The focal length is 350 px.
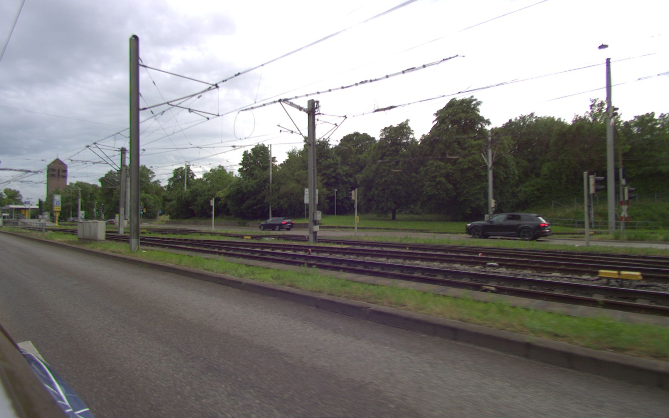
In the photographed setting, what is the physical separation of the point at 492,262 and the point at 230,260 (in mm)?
7947

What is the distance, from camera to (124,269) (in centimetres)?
979

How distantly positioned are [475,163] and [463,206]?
4755mm

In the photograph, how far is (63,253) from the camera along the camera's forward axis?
46.6 feet

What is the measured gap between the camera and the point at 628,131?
43031 millimetres

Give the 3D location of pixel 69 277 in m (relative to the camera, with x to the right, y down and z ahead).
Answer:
(-6.37, 1.65, 8.53)

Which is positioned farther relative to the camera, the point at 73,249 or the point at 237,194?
the point at 237,194

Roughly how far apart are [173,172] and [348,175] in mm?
43737

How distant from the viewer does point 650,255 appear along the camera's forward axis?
42.2 ft

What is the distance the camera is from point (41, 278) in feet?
27.9

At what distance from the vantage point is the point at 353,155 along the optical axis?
59.6 meters

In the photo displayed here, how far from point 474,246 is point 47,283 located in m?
16.5

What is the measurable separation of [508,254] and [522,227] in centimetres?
993

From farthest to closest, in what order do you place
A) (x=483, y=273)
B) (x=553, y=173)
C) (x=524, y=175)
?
1. (x=524, y=175)
2. (x=553, y=173)
3. (x=483, y=273)

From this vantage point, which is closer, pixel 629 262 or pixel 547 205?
pixel 629 262

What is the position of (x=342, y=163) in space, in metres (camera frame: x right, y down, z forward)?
(2.33, -7.46, 60.13)

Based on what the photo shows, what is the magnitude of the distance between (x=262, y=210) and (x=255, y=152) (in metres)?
17.4

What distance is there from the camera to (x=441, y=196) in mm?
38457

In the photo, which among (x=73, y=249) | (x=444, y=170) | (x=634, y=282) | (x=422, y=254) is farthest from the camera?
(x=444, y=170)

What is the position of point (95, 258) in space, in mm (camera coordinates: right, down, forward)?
(-8395, 1784, 12465)

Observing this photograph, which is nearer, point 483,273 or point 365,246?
point 483,273

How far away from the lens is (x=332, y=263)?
11524 millimetres

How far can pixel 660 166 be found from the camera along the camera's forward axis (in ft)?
139
